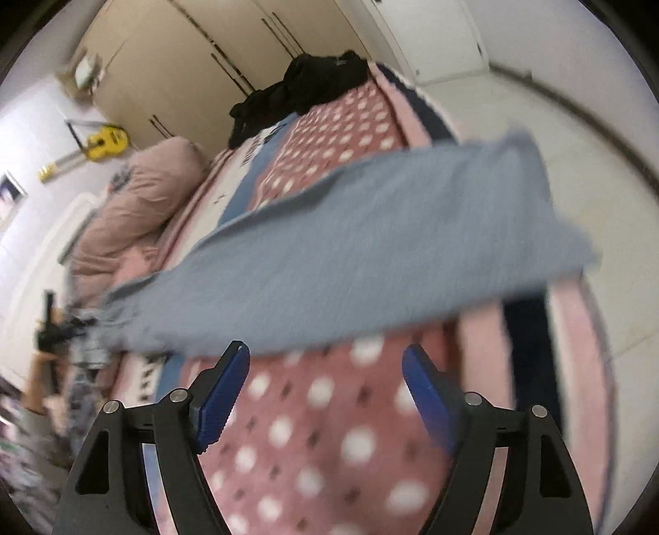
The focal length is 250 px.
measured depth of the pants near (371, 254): 192 mm
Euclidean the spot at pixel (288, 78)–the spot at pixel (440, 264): 757 mm
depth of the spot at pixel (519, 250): 133 mm
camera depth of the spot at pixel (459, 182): 187 mm
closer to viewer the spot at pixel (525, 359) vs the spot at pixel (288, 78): the spot at pixel (525, 359)
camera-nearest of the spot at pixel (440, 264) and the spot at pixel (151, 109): the spot at pixel (440, 264)
